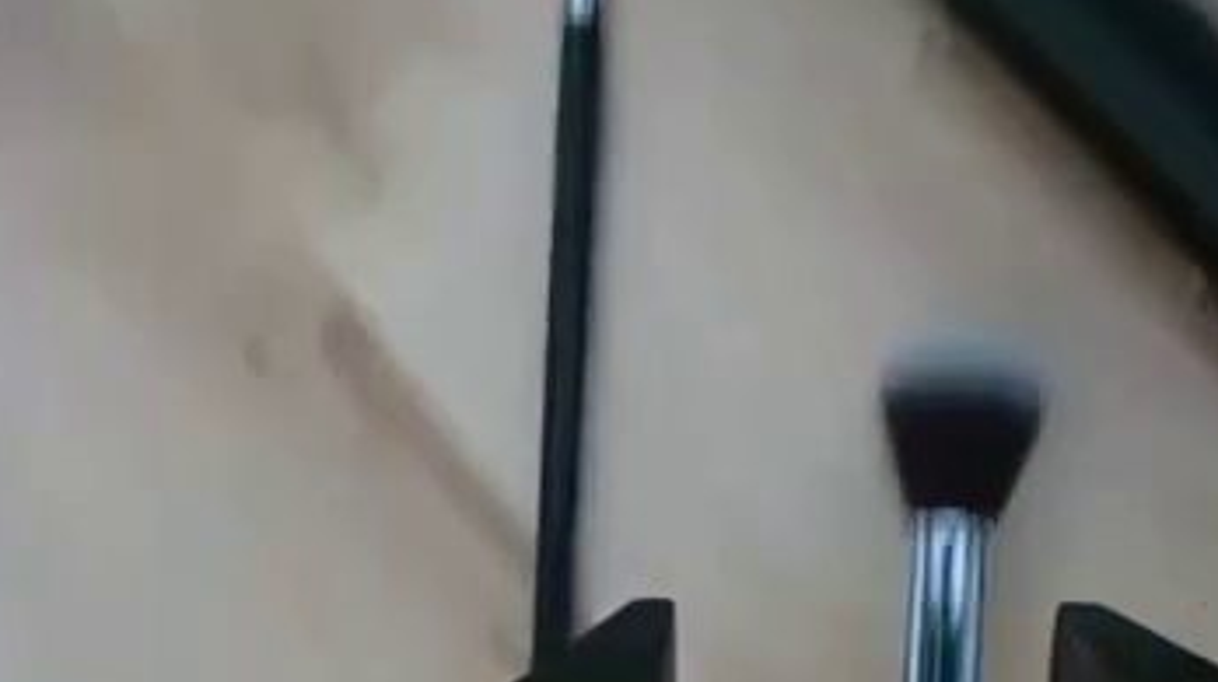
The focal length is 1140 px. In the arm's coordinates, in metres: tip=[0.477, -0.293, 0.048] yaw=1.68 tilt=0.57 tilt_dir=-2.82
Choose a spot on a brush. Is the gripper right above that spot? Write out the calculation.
Brush: at (943, 641)
Going straight down, the gripper lands at: (888, 660)
Error right in the image ≈ 0.007 m
Error up in the image ≈ 0.003 m
Image right, in the arm's axes = (cos(yaw), sin(yaw)) = (cos(1.68), sin(1.68)) = (-0.109, 0.994)
Image up, in the arm's axes = (-sin(yaw), cos(yaw)) = (-0.994, -0.109)
Move = error right · image right + error up · image up = 0.007 · (-0.109, 0.994) + 0.003 · (-0.994, -0.109) = (-0.004, 0.007) m
Goal = tip + move = (0.477, -0.293) + (-0.004, 0.007) = (0.473, -0.286) m
Distance to move = √((-0.004)² + 0.007²) = 0.008 m
Lined up (within 0.02 m)? 0.008 < 0.02, so yes
